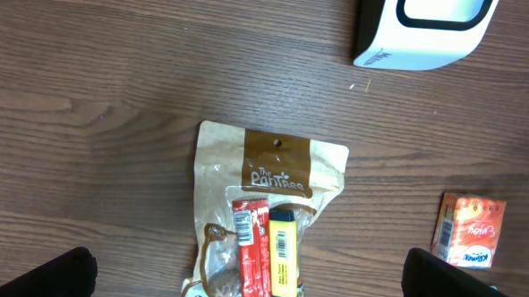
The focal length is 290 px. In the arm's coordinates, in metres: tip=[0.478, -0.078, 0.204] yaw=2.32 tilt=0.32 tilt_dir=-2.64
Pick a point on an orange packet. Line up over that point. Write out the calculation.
Orange packet: at (468, 227)
Going straight down, the gripper lands at: (227, 170)
Gap right in the picture ≈ 0.248 m
Gap up in the picture ≈ -0.062 m
Picture right, in the arm's axes = (cos(yaw), sin(yaw)) = (cos(2.32), sin(2.32)) = (-0.681, 0.732)
Picture up, in the arm's axes = (-sin(yaw), cos(yaw)) = (-0.732, -0.681)
Move = gap right × picture right + gap up × picture up = 0.248 × (-0.681, 0.732) + (-0.062) × (-0.732, -0.681) = (-0.124, 0.224) m
Target = tip + move = (0.478, -0.078) + (-0.124, 0.224) = (0.354, 0.146) m
Length of the move = √((-0.124)² + 0.224²) = 0.256 m
Already lined up (within 0.02 m)? 0.256 ≥ 0.02, so no
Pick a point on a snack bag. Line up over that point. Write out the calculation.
Snack bag: at (281, 169)
Going straight down, the gripper lands at: (227, 170)
Gap right in the picture ≈ 0.052 m
Gap up in the picture ≈ -0.002 m
Picture right, in the arm's axes = (cos(yaw), sin(yaw)) = (cos(2.32), sin(2.32)) = (-0.681, 0.732)
Picture up, in the arm's axes = (-sin(yaw), cos(yaw)) = (-0.732, -0.681)
Move = gap right × picture right + gap up × picture up = 0.052 × (-0.681, 0.732) + (-0.002) × (-0.732, -0.681) = (-0.034, 0.039) m
Target = tip + move = (0.478, -0.078) + (-0.034, 0.039) = (0.444, -0.039) m
Length of the move = √((-0.034)² + 0.039²) = 0.052 m
Already lined up (within 0.02 m)? 0.052 ≥ 0.02, so no
